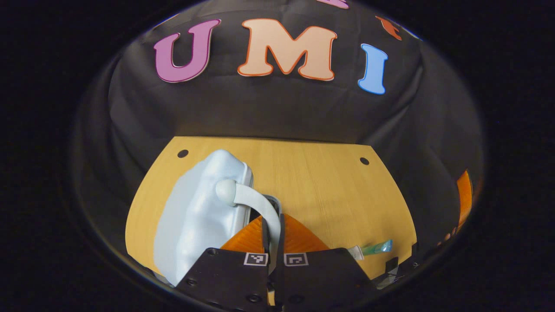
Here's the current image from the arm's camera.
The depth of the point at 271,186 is 15.9 inches.
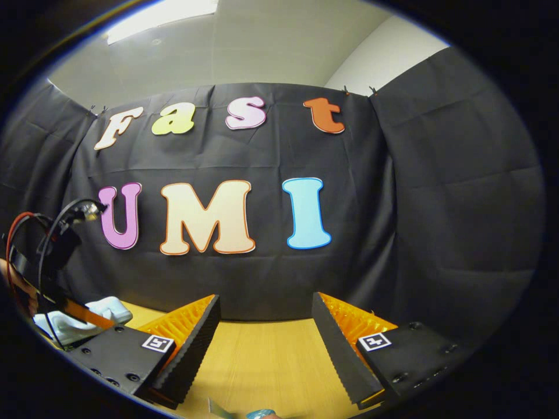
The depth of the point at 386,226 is 31.7 inches.
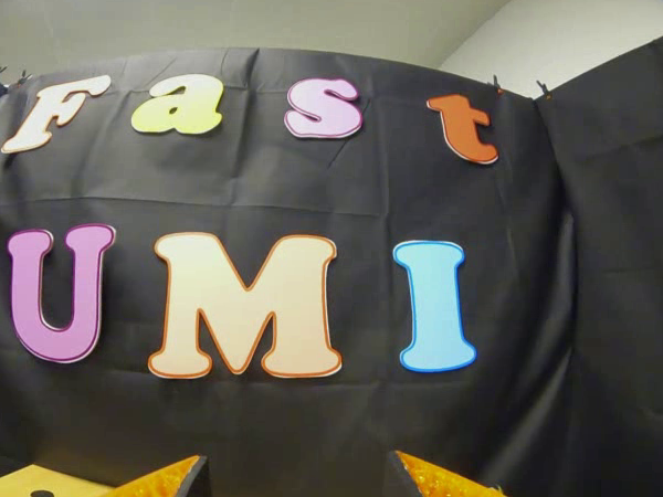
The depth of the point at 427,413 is 25.1 inches.
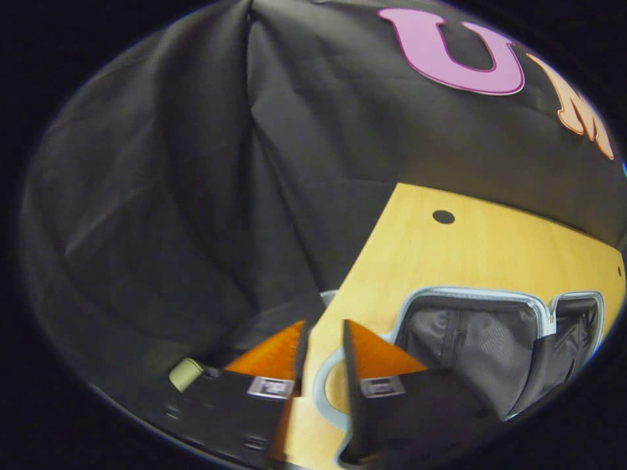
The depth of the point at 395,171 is 16.4 inches.
